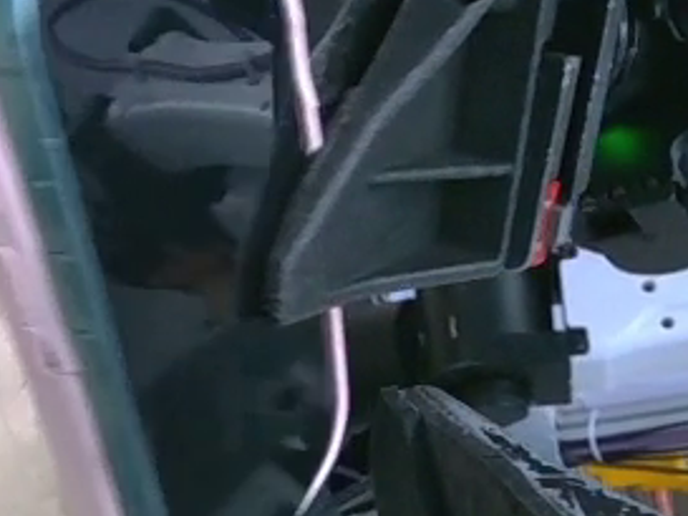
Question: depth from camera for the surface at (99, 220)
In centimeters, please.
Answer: 14.4 cm.

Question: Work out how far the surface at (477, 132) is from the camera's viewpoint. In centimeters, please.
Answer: 24.5 cm.

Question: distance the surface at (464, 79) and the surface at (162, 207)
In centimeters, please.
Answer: 10.1 cm.

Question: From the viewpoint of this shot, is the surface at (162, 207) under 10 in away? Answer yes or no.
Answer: Yes.

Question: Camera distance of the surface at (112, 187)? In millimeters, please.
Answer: 145 mm.

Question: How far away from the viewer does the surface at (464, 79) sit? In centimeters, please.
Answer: 24.1 cm.

